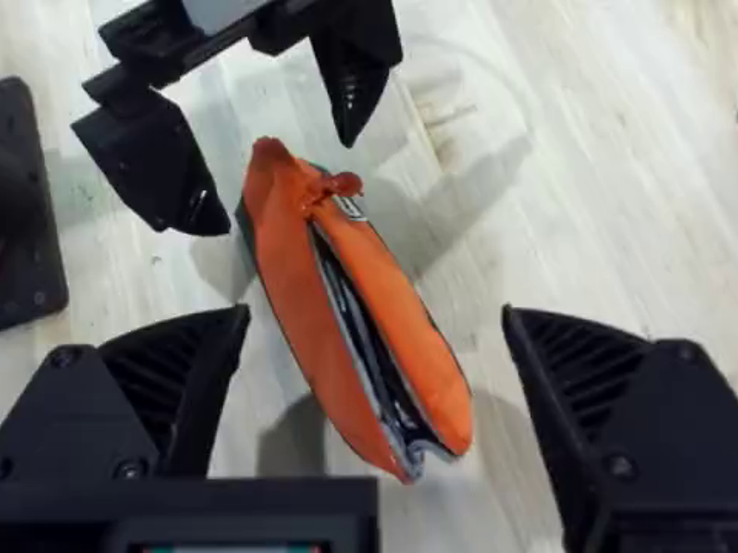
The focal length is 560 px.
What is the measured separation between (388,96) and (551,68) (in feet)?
0.43

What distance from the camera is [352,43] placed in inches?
11.99

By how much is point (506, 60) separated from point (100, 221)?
0.34 m

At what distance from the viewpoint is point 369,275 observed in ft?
1.00

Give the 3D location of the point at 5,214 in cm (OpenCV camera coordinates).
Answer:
(-25.8, -4.4, 39.9)

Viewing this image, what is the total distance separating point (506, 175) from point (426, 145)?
0.07 metres

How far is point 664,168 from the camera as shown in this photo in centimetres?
41.9

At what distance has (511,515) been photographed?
1.179 feet

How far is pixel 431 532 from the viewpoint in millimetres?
358

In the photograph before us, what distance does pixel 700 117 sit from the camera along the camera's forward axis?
429 millimetres

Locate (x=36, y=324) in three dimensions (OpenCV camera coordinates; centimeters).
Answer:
(-23.7, 3.4, 40.2)

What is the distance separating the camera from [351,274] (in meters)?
0.30

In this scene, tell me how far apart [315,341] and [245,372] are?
0.09m

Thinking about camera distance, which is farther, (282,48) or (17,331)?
(17,331)

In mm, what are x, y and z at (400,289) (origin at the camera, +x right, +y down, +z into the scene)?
(18, 7, 316)

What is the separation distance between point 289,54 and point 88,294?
0.24 meters

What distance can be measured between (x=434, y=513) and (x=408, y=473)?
0.226 ft

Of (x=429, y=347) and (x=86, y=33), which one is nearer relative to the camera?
(x=429, y=347)

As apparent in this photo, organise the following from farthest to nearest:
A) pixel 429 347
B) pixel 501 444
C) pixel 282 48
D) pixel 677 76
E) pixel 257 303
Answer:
pixel 677 76 > pixel 257 303 > pixel 501 444 > pixel 429 347 > pixel 282 48

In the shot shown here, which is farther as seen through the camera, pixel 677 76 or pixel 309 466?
pixel 677 76

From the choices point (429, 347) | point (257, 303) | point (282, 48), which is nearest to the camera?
point (282, 48)

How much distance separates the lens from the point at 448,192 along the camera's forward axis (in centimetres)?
41.9

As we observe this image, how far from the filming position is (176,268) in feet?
1.34
